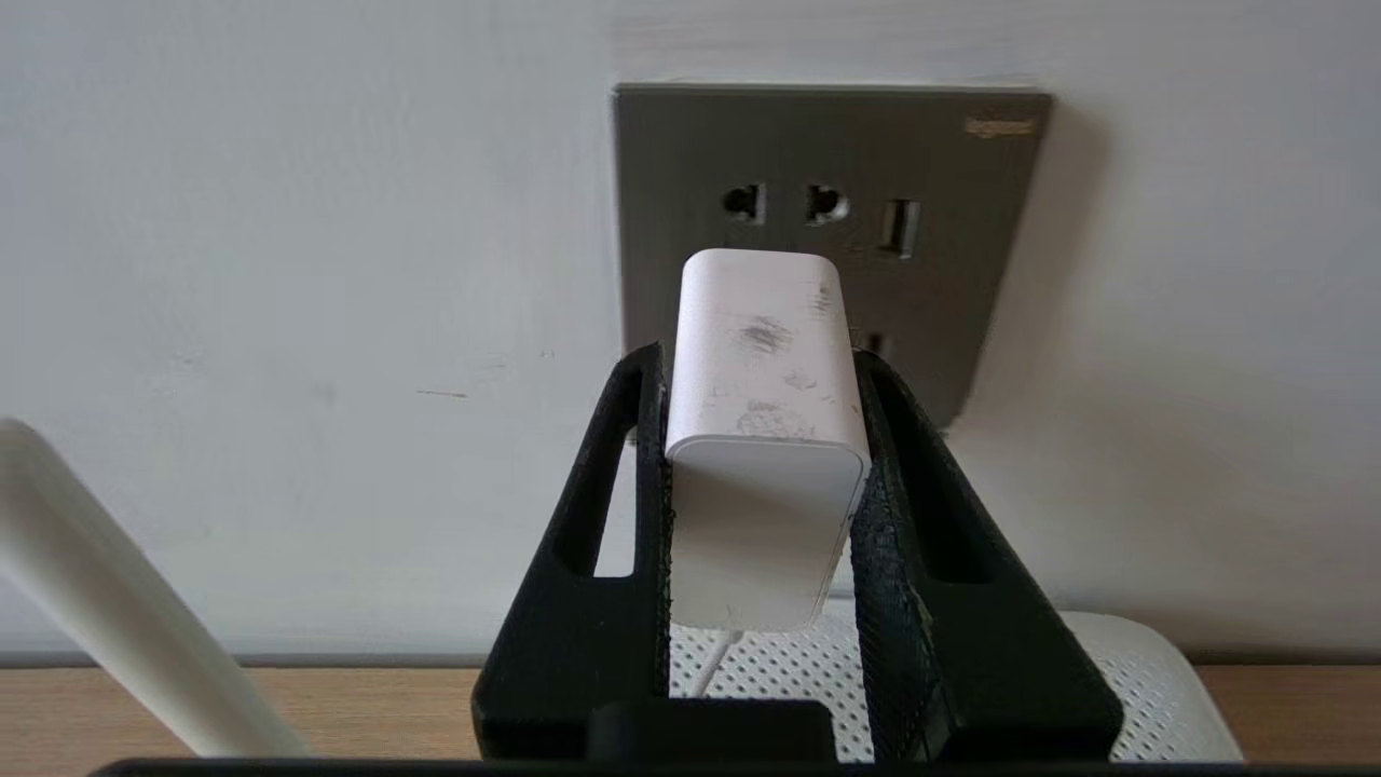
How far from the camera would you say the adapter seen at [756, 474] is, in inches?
3.8 in.
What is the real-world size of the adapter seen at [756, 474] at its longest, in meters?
0.067 m.
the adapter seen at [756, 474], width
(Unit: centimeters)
2.7 cm.
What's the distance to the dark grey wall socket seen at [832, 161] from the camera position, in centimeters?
13.9 cm.
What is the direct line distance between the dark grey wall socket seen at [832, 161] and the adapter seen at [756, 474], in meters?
0.073 m.
